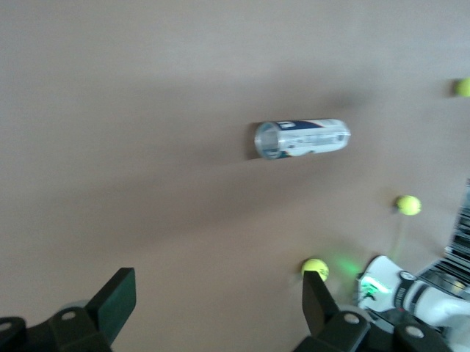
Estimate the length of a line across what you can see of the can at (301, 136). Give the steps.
Actual span ≈ 7.0 cm
Opposite edges: (301, 120), (303, 154)
Span in pixels = sqrt((303 - 301)^2 + (154 - 120)^2) = 34 px
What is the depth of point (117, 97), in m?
0.428
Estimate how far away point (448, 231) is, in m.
1.374
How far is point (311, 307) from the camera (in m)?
0.134
